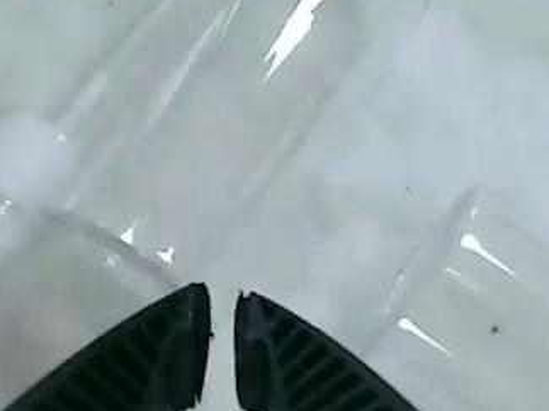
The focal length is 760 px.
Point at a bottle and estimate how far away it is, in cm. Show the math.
Location: (162, 152)
Endpoints: (137, 25), (268, 180)
Apparent span = √((268 − 137)² + (180 − 25)²) = 203 px
Real span ≈ 5.0 cm
Depth = focal length × real span / apparent span = 760 × 5.0 / 203 = 18.7 cm
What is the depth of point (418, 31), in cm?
18.9
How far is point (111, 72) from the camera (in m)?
0.18
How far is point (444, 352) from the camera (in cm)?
16.7
